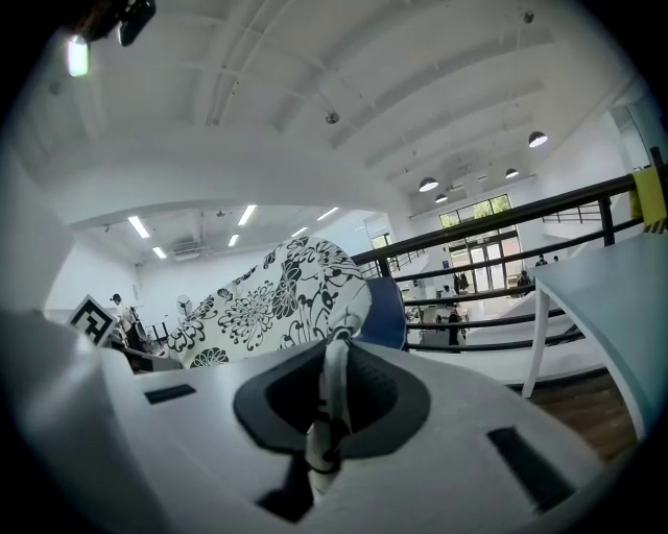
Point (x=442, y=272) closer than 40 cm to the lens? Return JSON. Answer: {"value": false}
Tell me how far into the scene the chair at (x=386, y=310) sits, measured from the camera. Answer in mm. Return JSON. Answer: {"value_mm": 956}
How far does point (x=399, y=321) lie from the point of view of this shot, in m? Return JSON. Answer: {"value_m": 0.889}
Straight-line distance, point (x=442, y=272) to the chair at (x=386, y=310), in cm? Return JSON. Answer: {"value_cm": 41.6}
